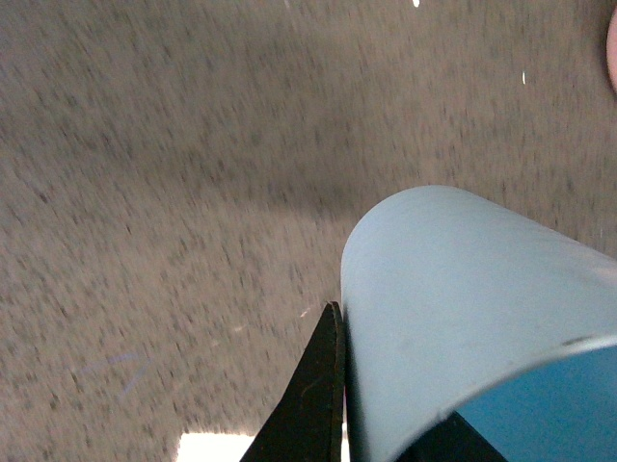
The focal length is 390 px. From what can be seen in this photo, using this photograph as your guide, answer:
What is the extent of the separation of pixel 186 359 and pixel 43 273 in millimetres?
72

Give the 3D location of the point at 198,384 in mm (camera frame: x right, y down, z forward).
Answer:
(-52, 70, 181)

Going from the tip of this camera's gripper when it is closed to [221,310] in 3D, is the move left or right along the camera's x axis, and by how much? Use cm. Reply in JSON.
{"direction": "left", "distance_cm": 5.0}

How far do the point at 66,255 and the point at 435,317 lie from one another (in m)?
0.162

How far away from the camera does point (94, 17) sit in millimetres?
166

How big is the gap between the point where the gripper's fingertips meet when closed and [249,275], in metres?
0.091

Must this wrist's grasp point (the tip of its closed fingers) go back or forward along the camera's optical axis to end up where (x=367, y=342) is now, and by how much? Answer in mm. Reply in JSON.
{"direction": "back", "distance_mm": 25}

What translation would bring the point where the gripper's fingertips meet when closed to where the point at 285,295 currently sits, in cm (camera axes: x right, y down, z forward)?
(-2.0, 0.7, 8.7)

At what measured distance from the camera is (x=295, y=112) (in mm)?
187

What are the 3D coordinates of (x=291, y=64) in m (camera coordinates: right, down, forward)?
(-0.008, -0.083, 0.186)

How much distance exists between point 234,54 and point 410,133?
0.313ft

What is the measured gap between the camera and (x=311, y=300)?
0.630 ft

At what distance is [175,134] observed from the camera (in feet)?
0.573

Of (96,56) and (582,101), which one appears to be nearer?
(96,56)

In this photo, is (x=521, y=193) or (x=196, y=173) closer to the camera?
(x=196, y=173)

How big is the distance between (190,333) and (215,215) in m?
0.057

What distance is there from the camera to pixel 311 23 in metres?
0.187

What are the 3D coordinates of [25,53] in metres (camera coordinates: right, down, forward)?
(-0.119, -0.077, 0.161)

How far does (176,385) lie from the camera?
0.587ft

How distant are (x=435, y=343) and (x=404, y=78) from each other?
0.561 ft

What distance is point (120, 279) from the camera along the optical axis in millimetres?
172

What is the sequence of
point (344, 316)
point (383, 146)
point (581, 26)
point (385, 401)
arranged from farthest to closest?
point (581, 26)
point (383, 146)
point (344, 316)
point (385, 401)

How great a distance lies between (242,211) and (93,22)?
0.104 metres

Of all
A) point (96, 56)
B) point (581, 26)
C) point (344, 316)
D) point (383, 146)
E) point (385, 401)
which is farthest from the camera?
point (581, 26)

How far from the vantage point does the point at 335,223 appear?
0.193m

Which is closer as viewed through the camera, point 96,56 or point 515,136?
point 96,56

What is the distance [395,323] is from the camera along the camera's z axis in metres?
0.073
